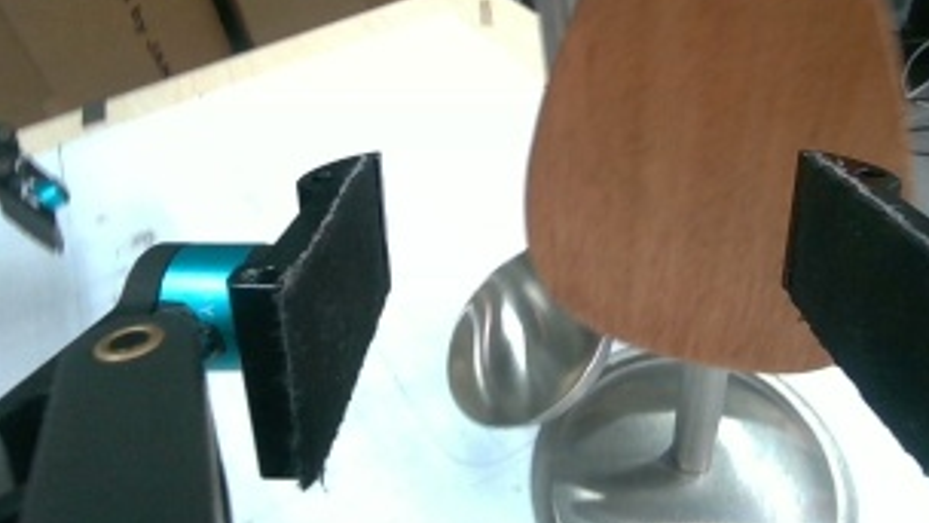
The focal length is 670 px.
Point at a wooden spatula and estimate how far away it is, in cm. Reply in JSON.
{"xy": [722, 71], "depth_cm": 11.2}
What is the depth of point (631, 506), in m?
0.30
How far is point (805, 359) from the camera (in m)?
0.15
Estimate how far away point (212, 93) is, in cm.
65.0
